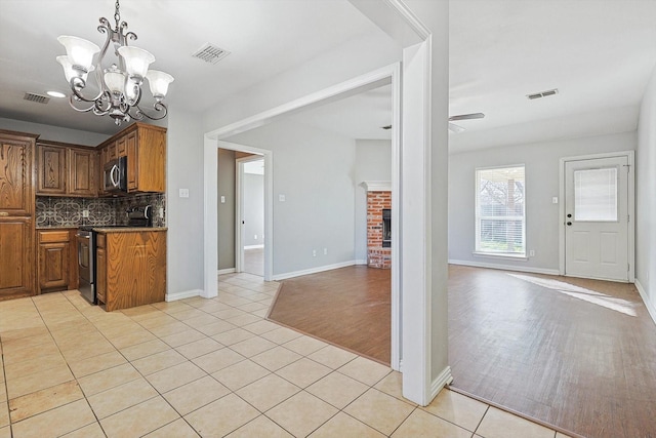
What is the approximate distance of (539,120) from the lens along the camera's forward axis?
16.9 ft

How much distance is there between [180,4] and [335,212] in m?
4.55

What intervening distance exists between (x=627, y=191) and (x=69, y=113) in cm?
859

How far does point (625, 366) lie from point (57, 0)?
187 inches

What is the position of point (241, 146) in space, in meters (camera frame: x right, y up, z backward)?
(-1.34, 1.13, -4.85)

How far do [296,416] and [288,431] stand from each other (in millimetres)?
121

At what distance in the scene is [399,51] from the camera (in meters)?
2.25

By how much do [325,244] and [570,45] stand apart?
4.47 m

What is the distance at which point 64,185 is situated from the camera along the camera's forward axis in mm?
4812

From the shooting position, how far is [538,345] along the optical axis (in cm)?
268

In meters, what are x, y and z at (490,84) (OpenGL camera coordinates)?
(1.96, 1.62, -3.77)

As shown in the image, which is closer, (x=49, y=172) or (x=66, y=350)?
(x=66, y=350)

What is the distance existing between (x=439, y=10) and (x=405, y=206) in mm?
1232

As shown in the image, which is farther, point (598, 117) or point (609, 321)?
point (598, 117)

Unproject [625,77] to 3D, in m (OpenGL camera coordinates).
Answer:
(3.39, 1.61, -3.56)

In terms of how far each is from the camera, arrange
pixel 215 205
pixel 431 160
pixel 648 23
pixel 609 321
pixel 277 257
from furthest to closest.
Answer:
pixel 277 257, pixel 215 205, pixel 609 321, pixel 648 23, pixel 431 160

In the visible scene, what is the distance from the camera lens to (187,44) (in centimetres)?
263

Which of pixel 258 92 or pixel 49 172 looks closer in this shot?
pixel 258 92

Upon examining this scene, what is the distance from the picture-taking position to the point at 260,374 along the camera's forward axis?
7.22ft

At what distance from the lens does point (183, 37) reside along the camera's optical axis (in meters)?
2.53

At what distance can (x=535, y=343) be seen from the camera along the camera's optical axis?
2.72m

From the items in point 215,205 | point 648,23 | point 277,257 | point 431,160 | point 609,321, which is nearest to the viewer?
point 431,160

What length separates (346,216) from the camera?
6.59 metres
